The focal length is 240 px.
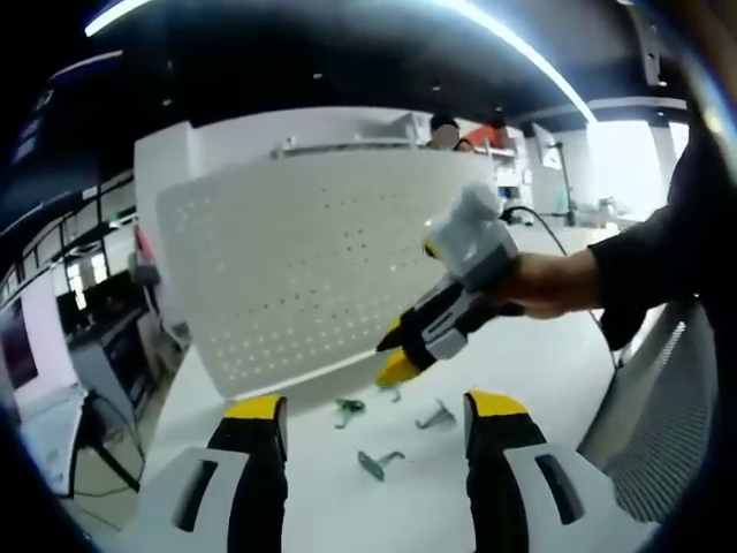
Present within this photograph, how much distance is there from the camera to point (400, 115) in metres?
2.832

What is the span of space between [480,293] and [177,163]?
2910 millimetres

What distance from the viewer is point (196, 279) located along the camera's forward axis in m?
0.299

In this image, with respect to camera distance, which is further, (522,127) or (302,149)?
(522,127)

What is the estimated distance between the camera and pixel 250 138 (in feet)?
7.199

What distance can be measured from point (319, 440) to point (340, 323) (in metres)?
0.205

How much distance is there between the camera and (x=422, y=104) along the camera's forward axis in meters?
2.754

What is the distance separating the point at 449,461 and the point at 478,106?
14.194ft

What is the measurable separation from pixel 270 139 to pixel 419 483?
3044 mm

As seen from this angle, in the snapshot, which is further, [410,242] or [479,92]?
[479,92]

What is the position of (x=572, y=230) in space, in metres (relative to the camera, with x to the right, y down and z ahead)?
(1.426, -0.362, 1.274)

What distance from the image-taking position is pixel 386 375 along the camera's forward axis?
0.236 metres

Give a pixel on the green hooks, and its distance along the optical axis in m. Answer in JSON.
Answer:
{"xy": [377, 463], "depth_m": 0.218}

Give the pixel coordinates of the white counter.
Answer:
[346, 494]

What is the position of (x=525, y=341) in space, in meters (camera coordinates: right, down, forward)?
(0.282, 0.109, 0.376)

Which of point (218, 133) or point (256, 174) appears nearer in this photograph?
point (256, 174)

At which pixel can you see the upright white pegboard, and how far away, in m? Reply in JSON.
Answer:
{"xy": [311, 259], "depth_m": 0.377}

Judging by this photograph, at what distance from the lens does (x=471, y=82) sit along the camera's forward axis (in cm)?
225.5

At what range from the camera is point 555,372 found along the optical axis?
276mm

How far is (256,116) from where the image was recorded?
2.151 meters
